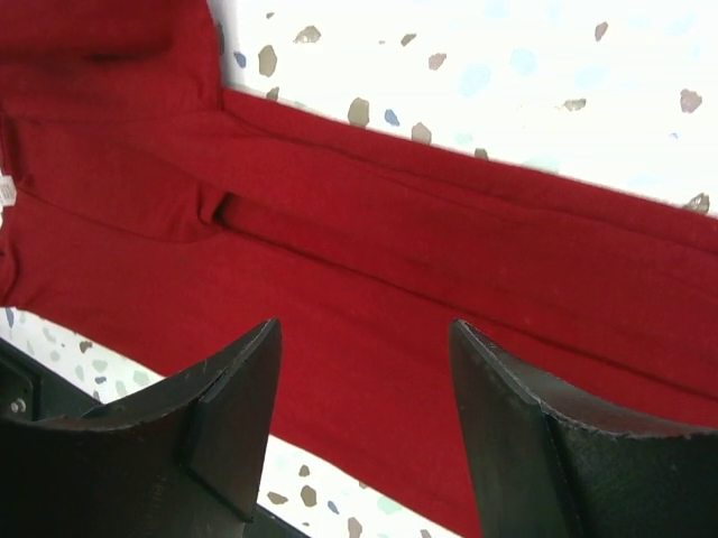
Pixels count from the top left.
1. Say the depth of pixel (469, 393). In millimeters, please.
Its depth is about 118 mm.
2. the depth at pixel (17, 396)? In millimeters, please.
Its depth is about 437 mm.
3. Distance of pixel (413, 150) from camera < 200 mm? Reply YES or NO.
NO
4. Looking at this photo, is pixel (478, 204) farther from the camera than pixel (451, 501)? Reply YES or NO.
NO
